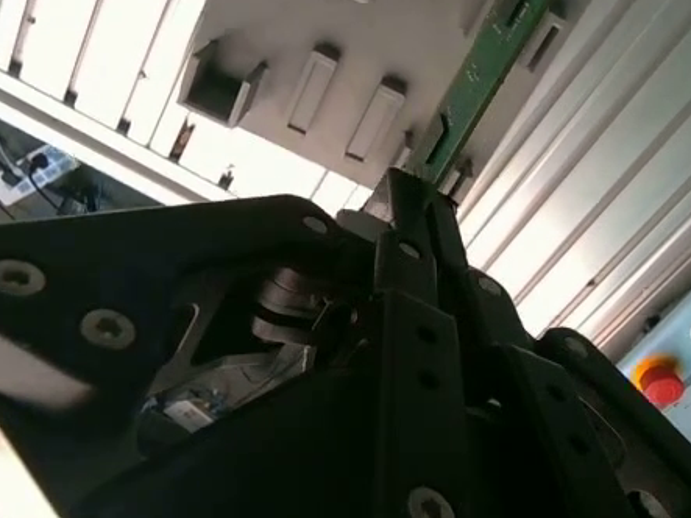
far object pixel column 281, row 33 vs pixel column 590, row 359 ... Pixel column 281, row 33.
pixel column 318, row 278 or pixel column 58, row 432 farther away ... Pixel column 318, row 278.
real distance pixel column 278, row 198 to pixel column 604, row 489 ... 75mm.
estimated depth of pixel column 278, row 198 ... 120mm.
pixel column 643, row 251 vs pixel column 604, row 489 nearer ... Pixel column 604, row 489.
